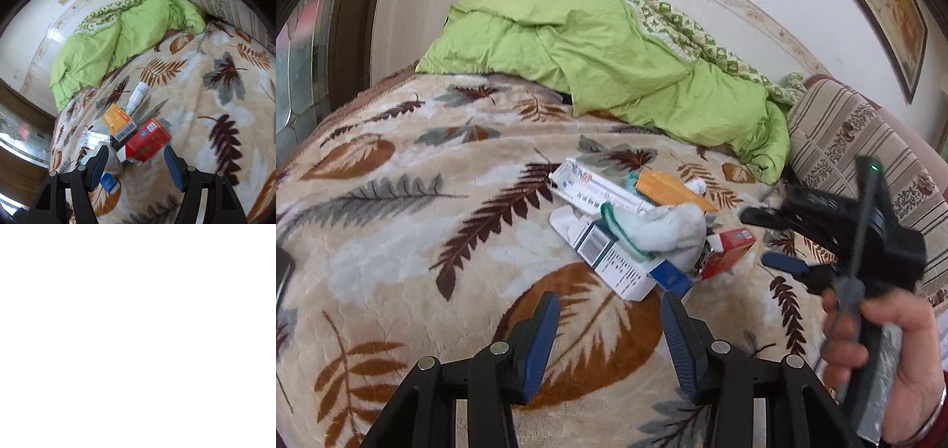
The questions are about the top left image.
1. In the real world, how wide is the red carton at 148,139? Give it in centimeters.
Roughly 7.2 cm
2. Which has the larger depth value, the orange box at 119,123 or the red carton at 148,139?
The orange box
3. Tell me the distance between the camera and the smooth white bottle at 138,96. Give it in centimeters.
Roughly 24.9 cm
